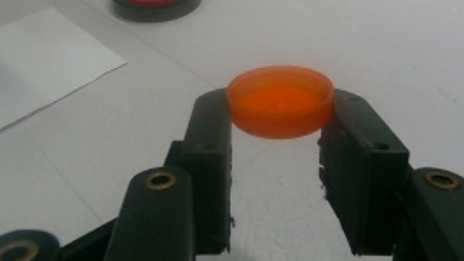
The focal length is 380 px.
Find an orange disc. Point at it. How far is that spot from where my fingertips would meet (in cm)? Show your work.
Where the fingertips would meet: at (273, 120), depth ≈ 11.2 cm
Orange disc: at (278, 94), depth ≈ 10.8 cm
Ahead = object depth − fingertip depth = 10.8 − 11.2 = -0.4 cm
Right of the fingertips ≈ 0.1 cm
Down from the fingertips ≈ -0.8 cm
Distance = √(ahead² + right² + down²) = √((-0.4)² + 0.1² + (-0.8)²) = 0.9 cm
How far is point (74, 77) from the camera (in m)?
0.229
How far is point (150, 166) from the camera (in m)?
0.180
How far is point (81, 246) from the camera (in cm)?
6.4
